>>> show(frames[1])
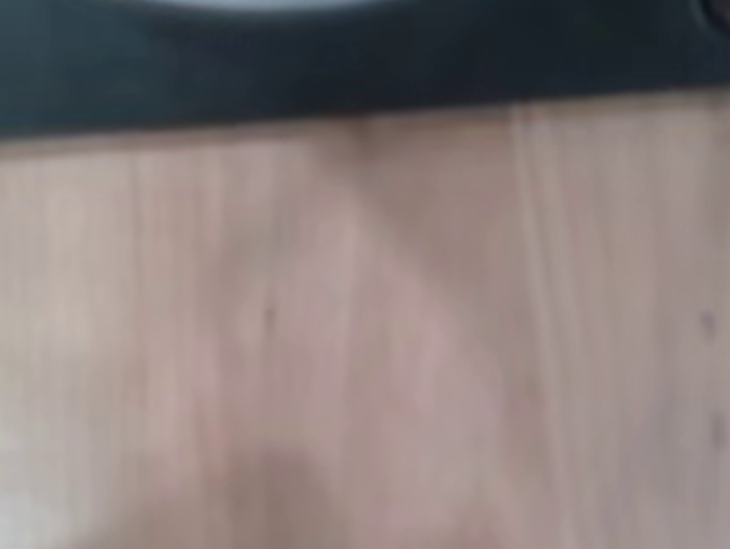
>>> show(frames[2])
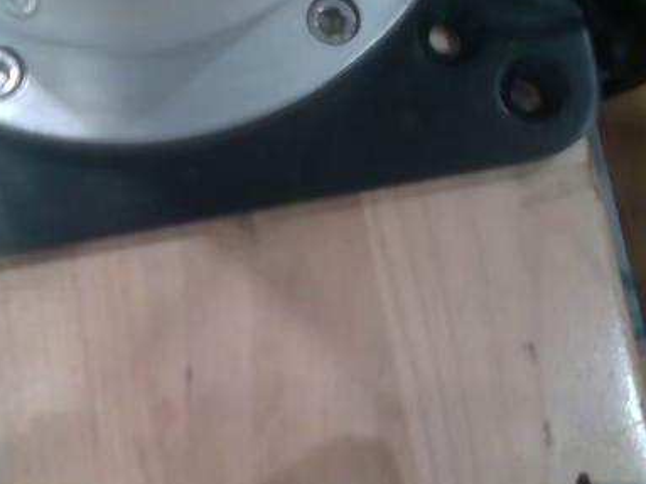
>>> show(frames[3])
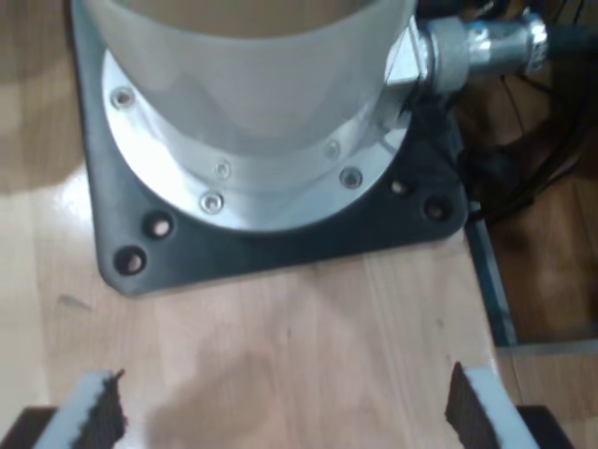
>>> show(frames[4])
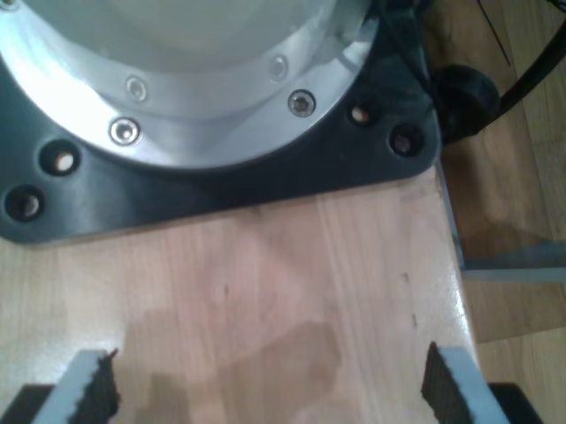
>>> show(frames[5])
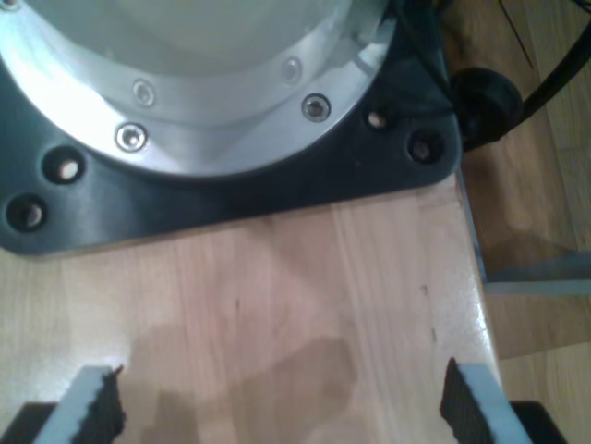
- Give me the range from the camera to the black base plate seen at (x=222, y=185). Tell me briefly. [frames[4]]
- About 159 mm.
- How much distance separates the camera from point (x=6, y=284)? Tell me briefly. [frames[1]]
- Close to 223 mm.
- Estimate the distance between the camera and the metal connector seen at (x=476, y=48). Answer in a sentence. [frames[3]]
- It's roughly 202 mm from the lens.
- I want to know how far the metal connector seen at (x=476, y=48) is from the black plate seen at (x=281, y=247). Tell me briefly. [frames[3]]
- 99 mm or so.
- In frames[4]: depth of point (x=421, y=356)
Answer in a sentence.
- Its depth is about 179 mm.
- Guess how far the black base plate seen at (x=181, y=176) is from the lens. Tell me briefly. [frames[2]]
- Looks like 158 mm.
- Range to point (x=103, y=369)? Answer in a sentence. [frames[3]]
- The depth is 219 mm.
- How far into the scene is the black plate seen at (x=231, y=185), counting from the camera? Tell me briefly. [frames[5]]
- 159 mm or so.
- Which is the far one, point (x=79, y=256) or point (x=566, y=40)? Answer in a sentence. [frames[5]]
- The farther one is point (x=566, y=40).
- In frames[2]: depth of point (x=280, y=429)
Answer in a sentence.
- I'd say 177 mm.
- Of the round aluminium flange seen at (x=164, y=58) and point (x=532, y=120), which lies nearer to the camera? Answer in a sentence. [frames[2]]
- It's the round aluminium flange seen at (x=164, y=58).
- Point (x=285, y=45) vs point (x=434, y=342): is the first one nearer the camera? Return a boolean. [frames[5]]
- True
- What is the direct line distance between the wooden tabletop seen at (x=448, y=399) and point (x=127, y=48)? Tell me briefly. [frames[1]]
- Estimated: 63 mm.
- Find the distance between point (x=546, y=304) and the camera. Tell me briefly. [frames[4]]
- Roughly 907 mm from the viewpoint.
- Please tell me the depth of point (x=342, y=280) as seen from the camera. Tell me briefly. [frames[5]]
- 180 mm.
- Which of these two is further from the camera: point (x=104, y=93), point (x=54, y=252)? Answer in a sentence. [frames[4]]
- It's point (x=54, y=252).
